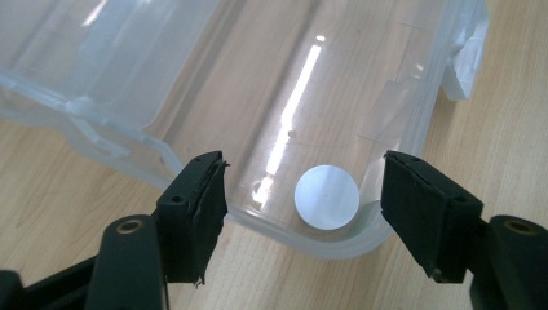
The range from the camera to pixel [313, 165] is 23.4 centimetres.
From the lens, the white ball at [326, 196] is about 22.3 centimetres away.
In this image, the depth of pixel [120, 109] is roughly 26.5 centimetres.
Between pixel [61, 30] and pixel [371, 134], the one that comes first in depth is pixel [371, 134].
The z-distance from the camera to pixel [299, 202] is 22.5 centimetres.
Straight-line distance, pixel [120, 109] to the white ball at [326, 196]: 20.7 centimetres.
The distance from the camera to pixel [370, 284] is 20.7 centimetres.
